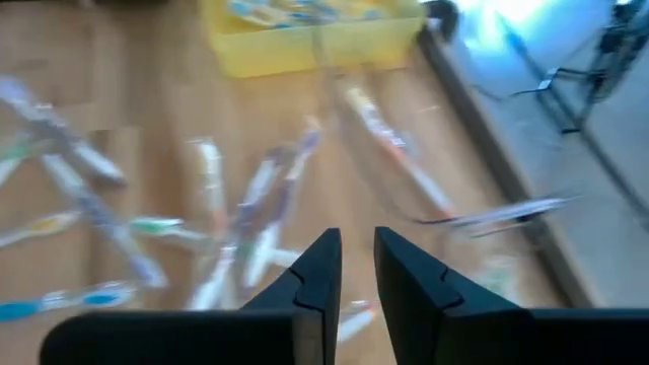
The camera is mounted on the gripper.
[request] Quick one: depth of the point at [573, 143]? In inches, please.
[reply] 60.8 in
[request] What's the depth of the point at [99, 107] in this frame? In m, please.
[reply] 0.344 m
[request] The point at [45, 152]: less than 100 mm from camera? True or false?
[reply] false
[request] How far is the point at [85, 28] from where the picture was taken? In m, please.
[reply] 0.394 m
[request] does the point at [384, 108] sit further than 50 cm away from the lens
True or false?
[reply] false
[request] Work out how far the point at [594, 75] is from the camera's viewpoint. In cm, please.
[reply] 149.0 cm
